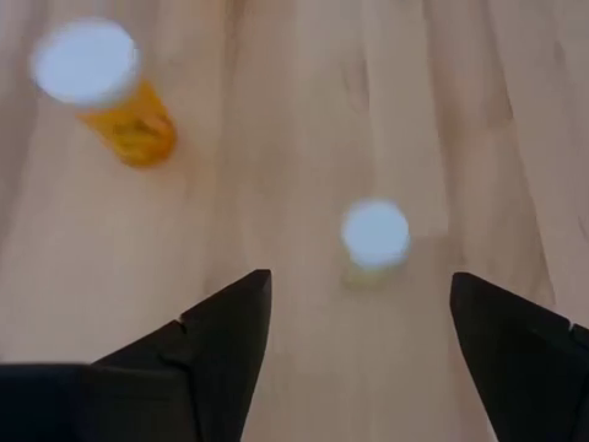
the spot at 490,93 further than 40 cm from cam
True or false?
False
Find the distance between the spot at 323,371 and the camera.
19.3 cm
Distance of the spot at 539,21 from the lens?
27.3 cm
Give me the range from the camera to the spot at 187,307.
20.9 cm
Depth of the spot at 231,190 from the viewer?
23.3 cm
